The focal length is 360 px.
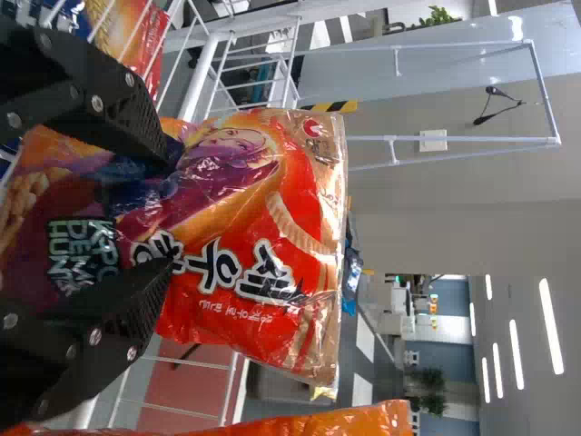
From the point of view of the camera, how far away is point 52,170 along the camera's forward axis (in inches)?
6.80

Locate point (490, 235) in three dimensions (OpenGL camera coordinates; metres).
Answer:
(0.887, -0.090, -1.609)

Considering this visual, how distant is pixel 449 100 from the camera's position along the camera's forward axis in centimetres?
172.2

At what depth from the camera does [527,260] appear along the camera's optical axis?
1.75 m

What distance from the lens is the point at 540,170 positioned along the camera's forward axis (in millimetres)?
1379

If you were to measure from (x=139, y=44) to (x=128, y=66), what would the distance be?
0.086 feet

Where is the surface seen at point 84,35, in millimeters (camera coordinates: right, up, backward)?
(-159, 137, -269)

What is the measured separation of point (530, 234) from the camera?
5.093ft

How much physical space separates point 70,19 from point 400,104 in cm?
178.8

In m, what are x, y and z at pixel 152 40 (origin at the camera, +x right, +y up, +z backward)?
(-0.127, 0.156, -0.315)

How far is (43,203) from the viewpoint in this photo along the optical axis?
6.61 inches

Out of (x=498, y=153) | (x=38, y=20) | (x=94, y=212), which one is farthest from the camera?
(x=498, y=153)

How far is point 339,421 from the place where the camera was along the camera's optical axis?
0.16 m

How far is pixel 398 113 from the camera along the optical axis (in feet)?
6.00

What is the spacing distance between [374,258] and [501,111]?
0.96m

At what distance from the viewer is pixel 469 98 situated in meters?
1.68

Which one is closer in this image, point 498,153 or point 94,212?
point 94,212

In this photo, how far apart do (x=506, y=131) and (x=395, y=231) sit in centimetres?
63.7

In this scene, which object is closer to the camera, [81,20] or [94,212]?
[94,212]

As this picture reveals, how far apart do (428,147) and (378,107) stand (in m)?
0.43

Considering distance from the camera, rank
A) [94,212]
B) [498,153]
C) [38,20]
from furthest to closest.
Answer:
[498,153], [38,20], [94,212]

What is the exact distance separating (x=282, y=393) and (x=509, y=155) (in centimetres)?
126.1
